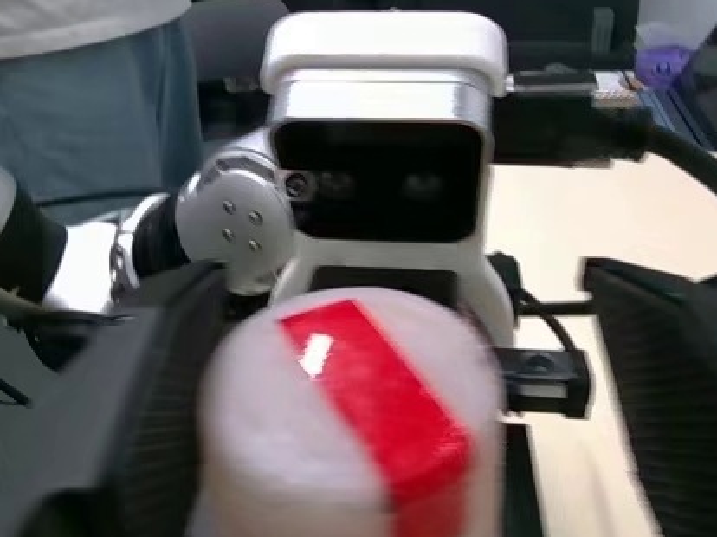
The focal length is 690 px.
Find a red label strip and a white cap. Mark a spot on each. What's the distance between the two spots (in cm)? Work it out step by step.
Red label strip: at (418, 444), depth ~ 7.7 cm
White cap: at (352, 401), depth ~ 8.1 cm
Offset in the image plane ~ 0.8 cm
Depth offset = 8.1 - 7.7 = 0.4 cm
Total distance = sqrt(offset in the image plane**2 + depth offset**2) = sqrt(0.8**2 + 0.4**2) = 0.9 cm
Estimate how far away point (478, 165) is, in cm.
12.9
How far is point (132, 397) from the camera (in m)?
0.068
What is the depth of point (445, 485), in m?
0.075
